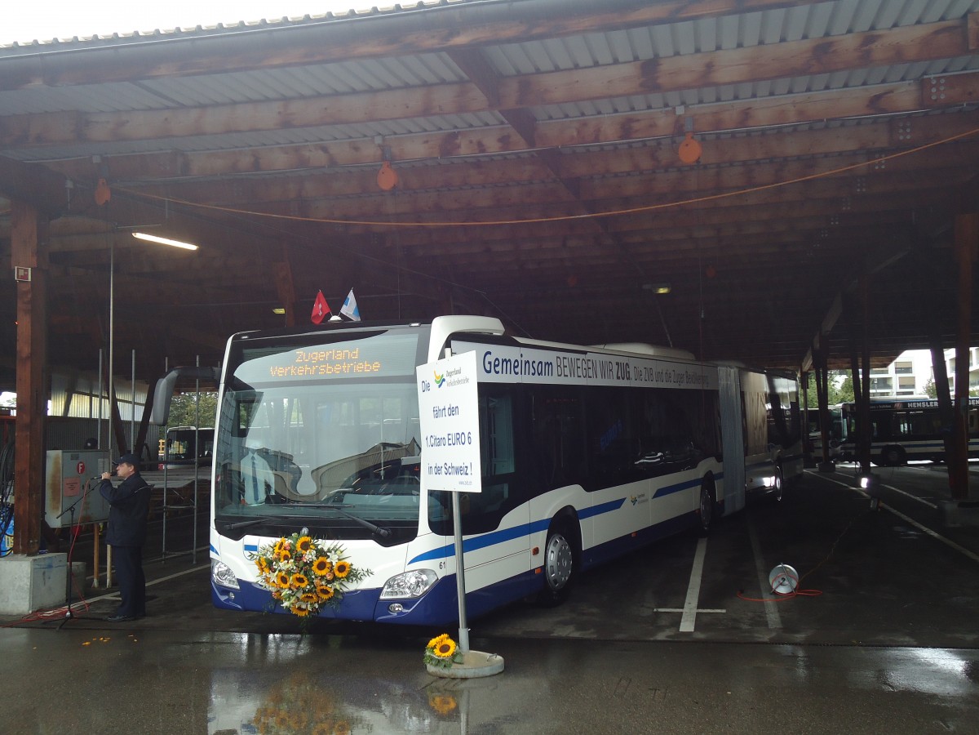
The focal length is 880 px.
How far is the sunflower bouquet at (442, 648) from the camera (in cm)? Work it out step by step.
Endpoints: (423, 653), (461, 653)
Real span ≈ 27.8 cm
Apparent span = 461 - 423 = 38 px
Depth = focal length · real span / apparent span = 880 · 27.8 / 38 = 643.8 cm
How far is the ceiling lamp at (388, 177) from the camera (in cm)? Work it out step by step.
Endpoints: (387, 160), (387, 191)
Real span ≈ 38.1 cm
Apparent span = 191 - 160 = 31 px
Depth = focal length · real span / apparent span = 880 · 38.1 / 31 = 1081.5 cm
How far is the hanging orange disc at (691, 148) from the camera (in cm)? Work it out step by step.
Endpoints: (690, 132), (690, 165)
Real span ≈ 36.7 cm
Apparent span = 165 - 132 = 33 px
Depth = focal length · real span / apparent span = 880 · 36.7 / 33 = 978.7 cm
